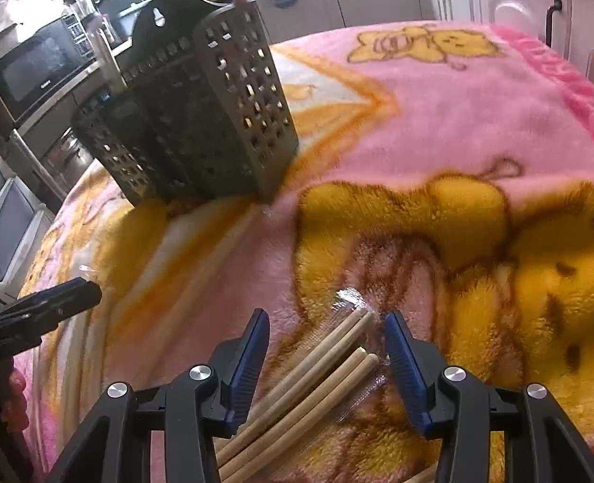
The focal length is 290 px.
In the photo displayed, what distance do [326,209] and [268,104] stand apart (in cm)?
8.3

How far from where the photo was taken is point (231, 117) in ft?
0.48

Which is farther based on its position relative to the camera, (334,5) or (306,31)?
(306,31)

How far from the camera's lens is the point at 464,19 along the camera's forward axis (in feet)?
1.93

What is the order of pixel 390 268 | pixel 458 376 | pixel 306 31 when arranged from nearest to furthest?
pixel 458 376
pixel 390 268
pixel 306 31

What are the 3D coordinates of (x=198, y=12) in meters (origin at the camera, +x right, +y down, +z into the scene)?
(-0.077, -0.165, 0.153)

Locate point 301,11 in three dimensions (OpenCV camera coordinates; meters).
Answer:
(-0.016, -1.183, 1.156)

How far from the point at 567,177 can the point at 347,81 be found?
0.23m

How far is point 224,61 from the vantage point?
133 millimetres

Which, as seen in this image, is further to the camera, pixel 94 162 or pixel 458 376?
pixel 94 162

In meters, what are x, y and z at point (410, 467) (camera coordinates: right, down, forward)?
(0.041, 0.086, 0.080)

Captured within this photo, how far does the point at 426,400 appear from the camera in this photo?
0.218ft

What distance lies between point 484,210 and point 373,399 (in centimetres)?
10.2

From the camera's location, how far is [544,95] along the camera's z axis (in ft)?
0.55

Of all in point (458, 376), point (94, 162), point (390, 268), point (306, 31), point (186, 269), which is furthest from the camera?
point (306, 31)

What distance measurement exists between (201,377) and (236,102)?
5.48 inches

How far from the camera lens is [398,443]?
8.7cm

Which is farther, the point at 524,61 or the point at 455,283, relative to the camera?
the point at 524,61

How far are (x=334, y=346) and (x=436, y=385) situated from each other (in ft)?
0.18

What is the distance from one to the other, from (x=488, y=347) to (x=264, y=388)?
0.10 metres

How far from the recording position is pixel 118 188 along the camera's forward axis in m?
0.31

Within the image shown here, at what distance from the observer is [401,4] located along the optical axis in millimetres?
1024

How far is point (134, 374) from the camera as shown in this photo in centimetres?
14.7
